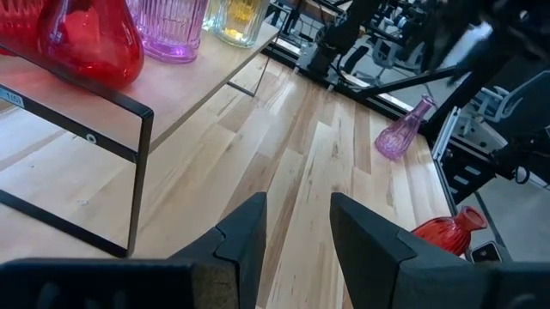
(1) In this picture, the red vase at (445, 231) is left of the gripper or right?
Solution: right
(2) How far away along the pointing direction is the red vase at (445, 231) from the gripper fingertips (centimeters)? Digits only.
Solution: 23.6
